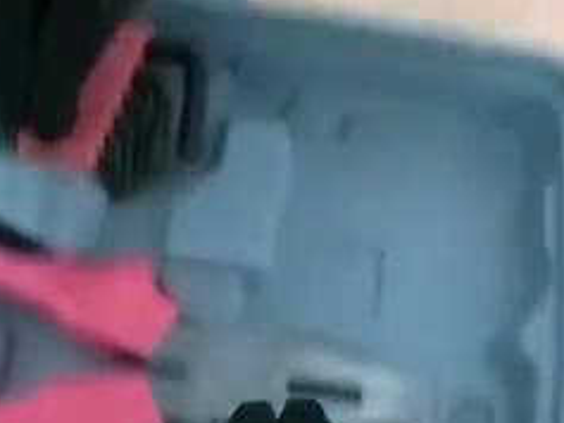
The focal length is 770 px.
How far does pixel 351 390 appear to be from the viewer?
0.160 meters

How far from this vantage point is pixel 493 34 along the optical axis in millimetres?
220

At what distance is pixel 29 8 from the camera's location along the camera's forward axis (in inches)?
5.40

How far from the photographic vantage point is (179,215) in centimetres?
16.6

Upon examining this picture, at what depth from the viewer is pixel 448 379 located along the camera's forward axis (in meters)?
0.170

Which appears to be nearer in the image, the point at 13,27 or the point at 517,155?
the point at 13,27

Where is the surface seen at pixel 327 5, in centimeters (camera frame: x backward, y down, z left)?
(-21.6, -5.4, -1.1)

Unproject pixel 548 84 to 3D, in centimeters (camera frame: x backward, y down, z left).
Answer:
(-19.2, -2.9, -6.1)

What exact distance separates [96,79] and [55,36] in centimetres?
2.6

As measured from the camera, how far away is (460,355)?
17.2cm

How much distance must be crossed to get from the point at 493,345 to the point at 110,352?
83mm

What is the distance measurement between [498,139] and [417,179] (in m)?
0.023

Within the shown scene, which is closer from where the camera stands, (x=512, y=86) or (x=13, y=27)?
(x=13, y=27)

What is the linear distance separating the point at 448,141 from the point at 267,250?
5.6 cm

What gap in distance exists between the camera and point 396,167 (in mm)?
190

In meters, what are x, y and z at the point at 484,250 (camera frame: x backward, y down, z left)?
(-0.183, 0.009, -0.046)

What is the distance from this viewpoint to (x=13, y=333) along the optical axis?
0.490 ft

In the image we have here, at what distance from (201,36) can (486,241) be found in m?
0.081

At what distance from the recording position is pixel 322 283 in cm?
17.5

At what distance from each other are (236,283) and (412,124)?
62mm

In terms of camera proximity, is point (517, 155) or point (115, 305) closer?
point (115, 305)
